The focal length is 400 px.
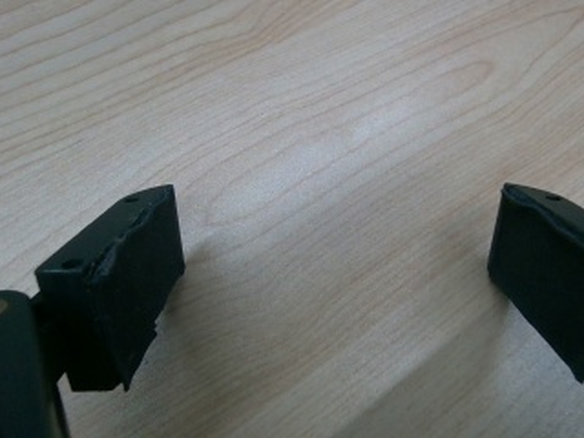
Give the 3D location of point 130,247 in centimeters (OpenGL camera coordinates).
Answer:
(-2.8, -0.5, -7.1)

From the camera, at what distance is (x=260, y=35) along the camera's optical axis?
0.137 meters

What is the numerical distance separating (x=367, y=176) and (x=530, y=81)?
0.218ft

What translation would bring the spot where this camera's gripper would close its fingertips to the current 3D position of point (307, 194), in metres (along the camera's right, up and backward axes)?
(-0.005, 0.002, -0.003)

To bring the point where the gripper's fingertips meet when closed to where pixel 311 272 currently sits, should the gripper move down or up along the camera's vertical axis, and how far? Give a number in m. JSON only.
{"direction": "down", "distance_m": 0.018}

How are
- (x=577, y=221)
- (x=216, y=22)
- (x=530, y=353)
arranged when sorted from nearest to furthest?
(x=577, y=221)
(x=530, y=353)
(x=216, y=22)

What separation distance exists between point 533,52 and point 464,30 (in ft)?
0.080

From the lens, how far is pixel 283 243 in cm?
10.4

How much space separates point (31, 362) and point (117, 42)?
119 millimetres

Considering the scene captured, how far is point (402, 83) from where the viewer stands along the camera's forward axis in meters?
0.126

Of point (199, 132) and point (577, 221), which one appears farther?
point (199, 132)

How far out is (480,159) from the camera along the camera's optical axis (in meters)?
0.113

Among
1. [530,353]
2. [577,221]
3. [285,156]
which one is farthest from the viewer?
[285,156]

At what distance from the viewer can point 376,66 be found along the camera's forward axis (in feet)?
0.425

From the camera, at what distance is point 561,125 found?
0.386ft

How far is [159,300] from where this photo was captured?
0.082 meters

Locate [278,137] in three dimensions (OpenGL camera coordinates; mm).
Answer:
(-4, 24, -119)

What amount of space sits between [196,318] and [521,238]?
0.247 feet

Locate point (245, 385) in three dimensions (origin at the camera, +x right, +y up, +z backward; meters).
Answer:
(-0.010, -0.038, -0.090)

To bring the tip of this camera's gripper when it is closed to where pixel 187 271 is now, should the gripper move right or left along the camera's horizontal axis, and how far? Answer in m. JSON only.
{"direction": "left", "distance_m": 0.036}

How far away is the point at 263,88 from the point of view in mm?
127

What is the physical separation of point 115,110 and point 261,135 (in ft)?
0.154

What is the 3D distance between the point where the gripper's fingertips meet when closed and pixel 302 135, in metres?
0.024

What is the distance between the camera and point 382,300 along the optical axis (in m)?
0.097

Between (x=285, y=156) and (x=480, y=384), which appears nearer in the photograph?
(x=480, y=384)
